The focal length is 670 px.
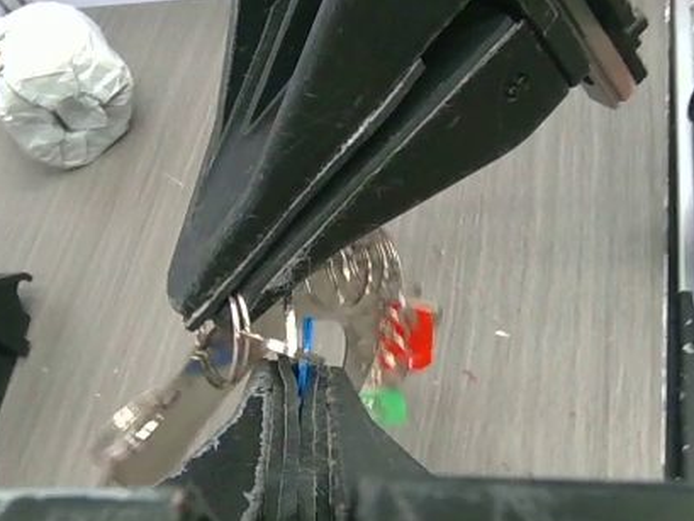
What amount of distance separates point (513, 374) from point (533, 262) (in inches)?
3.24

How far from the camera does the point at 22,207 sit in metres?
0.607

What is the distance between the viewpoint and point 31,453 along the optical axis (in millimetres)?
467

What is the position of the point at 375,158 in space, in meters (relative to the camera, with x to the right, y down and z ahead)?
(0.005, -0.018, 0.122)

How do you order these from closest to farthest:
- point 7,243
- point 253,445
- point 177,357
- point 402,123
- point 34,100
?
point 253,445 < point 402,123 < point 177,357 < point 34,100 < point 7,243

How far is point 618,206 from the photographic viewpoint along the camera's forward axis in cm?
46.3

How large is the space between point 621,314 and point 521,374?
0.241ft

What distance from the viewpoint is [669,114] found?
49.6cm

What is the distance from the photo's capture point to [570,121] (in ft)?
1.675

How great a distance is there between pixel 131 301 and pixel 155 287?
22 mm

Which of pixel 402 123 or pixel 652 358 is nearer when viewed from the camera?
pixel 402 123

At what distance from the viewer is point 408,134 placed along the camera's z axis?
0.398ft

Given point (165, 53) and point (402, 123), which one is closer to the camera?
point (402, 123)

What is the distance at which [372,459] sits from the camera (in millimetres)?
88

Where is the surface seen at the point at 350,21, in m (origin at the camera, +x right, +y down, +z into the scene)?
(0.000, -0.038, 0.108)

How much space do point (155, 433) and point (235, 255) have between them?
0.132 feet

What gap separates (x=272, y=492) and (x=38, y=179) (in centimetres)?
62.5

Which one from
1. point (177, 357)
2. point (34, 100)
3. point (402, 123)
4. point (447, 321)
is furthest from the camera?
point (34, 100)

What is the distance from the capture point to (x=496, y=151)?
13.1 centimetres

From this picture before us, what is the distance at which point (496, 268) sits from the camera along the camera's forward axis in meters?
0.460

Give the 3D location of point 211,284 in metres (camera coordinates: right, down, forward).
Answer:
(-0.025, 0.004, 0.123)

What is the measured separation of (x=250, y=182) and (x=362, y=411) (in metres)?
0.046

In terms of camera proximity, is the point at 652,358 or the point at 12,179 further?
the point at 12,179
